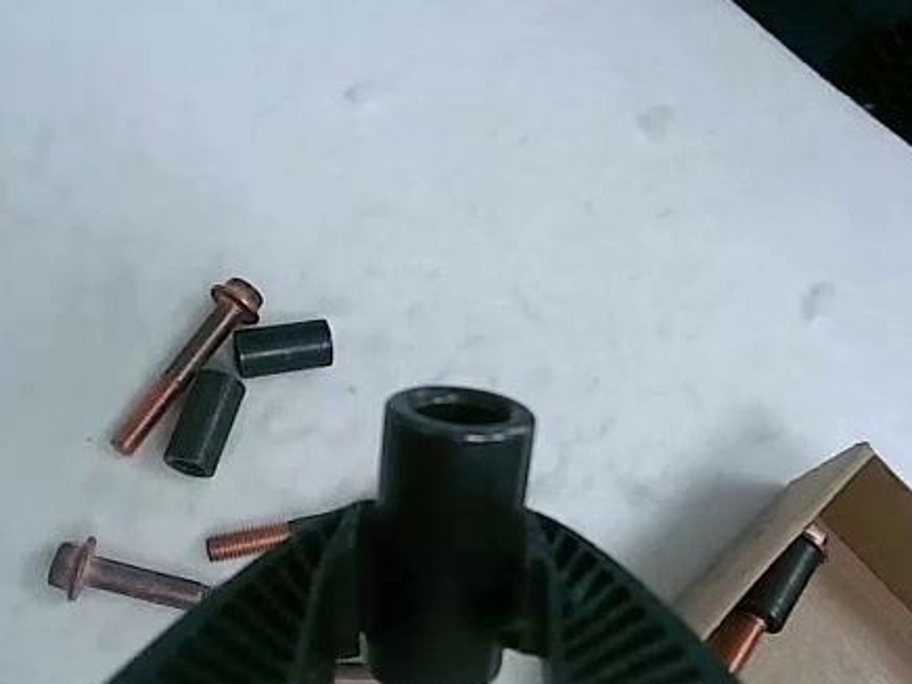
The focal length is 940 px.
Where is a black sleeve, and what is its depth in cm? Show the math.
Position in the image: (457, 475)
Opposite edges: (358, 534), (527, 552)
Size in the image = sqrt((527 - 358)^2 + (552 - 534)^2) = 170 px
Real size: about 2.3 cm
Distance = focal length * real size / size in the image = 940 * 2.3 / 170 = 12.7 cm
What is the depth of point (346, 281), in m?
0.37
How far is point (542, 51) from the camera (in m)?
0.45
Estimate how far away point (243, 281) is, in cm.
34.3
